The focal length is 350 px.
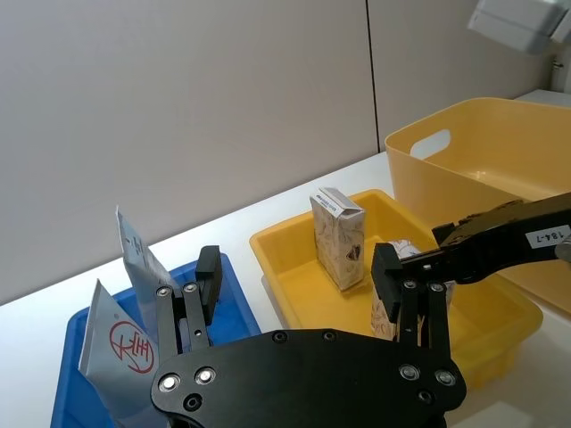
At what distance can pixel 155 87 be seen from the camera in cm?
48.4

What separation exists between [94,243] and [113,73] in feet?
0.840

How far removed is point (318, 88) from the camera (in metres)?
0.601

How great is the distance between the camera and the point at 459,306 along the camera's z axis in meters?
0.349

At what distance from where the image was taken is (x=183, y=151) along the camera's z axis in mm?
544

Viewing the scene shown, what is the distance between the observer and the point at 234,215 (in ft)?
2.004

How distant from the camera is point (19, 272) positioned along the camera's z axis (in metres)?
0.508

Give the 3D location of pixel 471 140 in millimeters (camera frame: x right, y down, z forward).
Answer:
(288, -116, 536)

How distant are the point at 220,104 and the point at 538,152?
1.487ft

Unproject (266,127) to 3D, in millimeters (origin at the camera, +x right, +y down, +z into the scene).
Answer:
(-30, -149, 591)

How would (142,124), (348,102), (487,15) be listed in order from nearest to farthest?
1. (487,15)
2. (142,124)
3. (348,102)

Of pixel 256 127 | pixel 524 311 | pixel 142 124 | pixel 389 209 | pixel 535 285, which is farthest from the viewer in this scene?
pixel 256 127

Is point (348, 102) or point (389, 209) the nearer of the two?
point (389, 209)

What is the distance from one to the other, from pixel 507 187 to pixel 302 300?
34.6cm

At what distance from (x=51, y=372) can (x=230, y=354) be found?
40.2cm

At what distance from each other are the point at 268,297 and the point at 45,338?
0.949 feet

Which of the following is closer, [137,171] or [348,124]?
[137,171]

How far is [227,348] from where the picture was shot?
4.70 inches

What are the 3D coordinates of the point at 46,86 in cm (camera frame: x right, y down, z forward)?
(-29.1, -15.8, 42.6)

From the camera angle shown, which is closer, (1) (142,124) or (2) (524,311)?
(2) (524,311)

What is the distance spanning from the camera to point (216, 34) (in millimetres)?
489

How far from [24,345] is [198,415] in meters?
0.466

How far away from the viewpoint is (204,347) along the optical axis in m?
0.120
